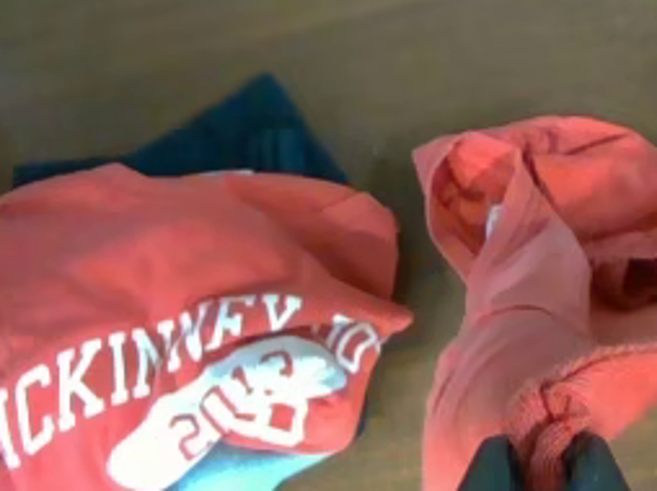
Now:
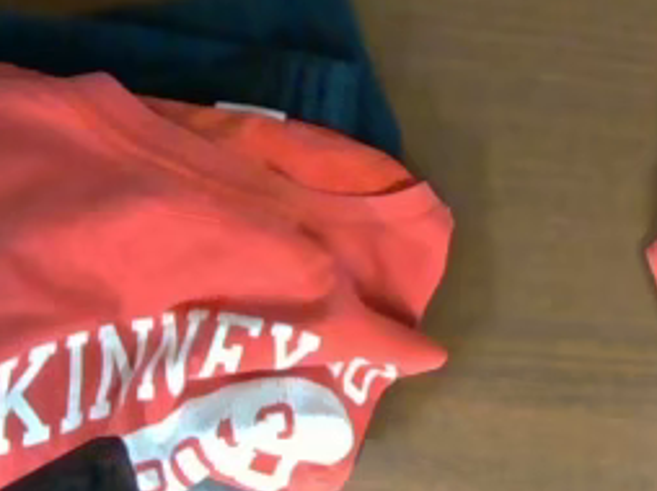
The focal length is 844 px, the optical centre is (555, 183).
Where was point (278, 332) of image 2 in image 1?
[267, 300]
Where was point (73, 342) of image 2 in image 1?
[114, 340]
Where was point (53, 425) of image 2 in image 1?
[105, 399]
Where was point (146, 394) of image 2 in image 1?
[174, 366]
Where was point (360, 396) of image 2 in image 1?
[352, 364]
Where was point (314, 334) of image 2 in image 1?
[295, 296]
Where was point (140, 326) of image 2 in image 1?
[164, 326]
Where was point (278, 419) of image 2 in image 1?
[278, 360]
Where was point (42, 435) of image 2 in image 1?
[98, 407]
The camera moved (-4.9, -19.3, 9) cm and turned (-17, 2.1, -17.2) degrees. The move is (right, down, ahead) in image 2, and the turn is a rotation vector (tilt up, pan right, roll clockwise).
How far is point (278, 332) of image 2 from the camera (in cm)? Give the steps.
Same point in image 1: (267, 300)
Lens distortion: small
Without the rotation = (267, 300) rotated by (17, -2.1, 17.2) degrees = (242, -48)
Parallax in y = -48 − 332 = -380 px
Pixels from centre = -48 − 183 = -231 px
Depth = (focal length × move down − pixels from centre × move ahead) ÷ parallax = (844 × (-19.3) − (-231) × 9) ÷ (-380) = (-16289.2 − (-2079)) ÷ (-380) = -14210.2 ÷ (-380) = 37.4 cm
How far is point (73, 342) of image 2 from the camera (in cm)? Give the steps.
Same point in image 1: (114, 340)
Lens distortion: small
Without the rotation = (114, 340) rotated by (17, -2.1, 17.2) degrees = (79, -55)
Parallax in y = -55 − 342 = -397 px
Pixels from centre = -55 − 183 = -238 px
Depth = (focal length × move down − pixels from centre × move ahead) ÷ parallax = (844 × (-19.3) − (-238) × 9) ÷ (-397) = (-16289.2 − (-2142)) ÷ (-397) = -14147.2 ÷ (-397) = 35.6 cm
